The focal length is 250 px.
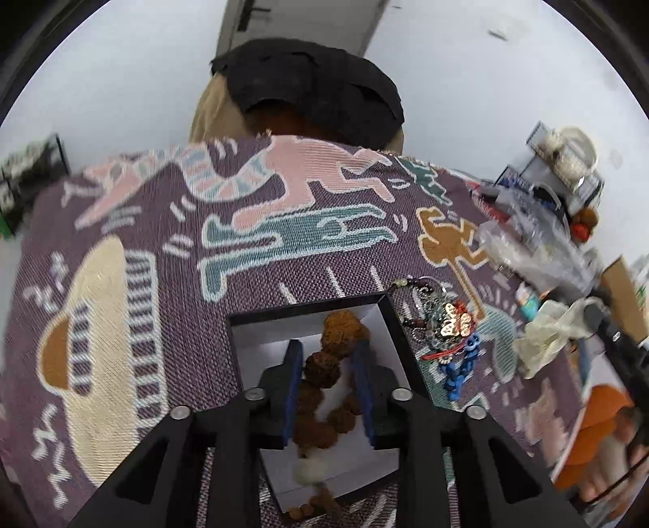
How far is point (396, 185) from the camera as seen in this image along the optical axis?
36.8cm

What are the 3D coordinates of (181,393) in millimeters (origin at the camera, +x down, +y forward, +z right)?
(77, 140, -101)

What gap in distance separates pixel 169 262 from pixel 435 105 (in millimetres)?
1197

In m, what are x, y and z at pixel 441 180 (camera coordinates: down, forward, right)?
(-0.202, 0.427, 0.226)

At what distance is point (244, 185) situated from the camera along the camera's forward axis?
0.268 meters

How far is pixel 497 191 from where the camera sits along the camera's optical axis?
45.3 centimetres

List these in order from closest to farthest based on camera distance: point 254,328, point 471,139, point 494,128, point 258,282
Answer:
point 254,328 < point 258,282 < point 494,128 < point 471,139

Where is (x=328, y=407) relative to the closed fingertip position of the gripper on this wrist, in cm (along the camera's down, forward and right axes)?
(4.8, 2.1, 0.2)

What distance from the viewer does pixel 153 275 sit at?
0.177 metres

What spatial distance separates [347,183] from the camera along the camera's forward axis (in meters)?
0.329

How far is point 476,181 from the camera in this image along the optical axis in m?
0.539

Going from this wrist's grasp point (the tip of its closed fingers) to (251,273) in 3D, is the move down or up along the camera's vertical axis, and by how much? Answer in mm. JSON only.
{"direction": "up", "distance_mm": 42}

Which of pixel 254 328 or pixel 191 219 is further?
pixel 191 219

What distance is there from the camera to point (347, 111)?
0.471 m

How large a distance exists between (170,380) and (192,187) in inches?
8.25

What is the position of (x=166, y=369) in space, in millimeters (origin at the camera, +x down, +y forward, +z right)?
(62, 145, -115)

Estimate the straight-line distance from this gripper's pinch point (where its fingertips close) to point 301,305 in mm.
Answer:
30

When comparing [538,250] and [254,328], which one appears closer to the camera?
[254,328]

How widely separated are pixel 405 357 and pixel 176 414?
133 mm

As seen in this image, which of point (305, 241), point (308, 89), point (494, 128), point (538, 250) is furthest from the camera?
point (494, 128)

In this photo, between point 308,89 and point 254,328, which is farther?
point 308,89

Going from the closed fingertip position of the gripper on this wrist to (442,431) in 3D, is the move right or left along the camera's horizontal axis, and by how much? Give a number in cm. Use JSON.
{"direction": "right", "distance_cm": 3.6}

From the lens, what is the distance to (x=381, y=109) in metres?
0.483

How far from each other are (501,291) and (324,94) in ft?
1.743

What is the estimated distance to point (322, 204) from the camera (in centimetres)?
28.7

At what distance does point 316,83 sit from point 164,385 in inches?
23.20
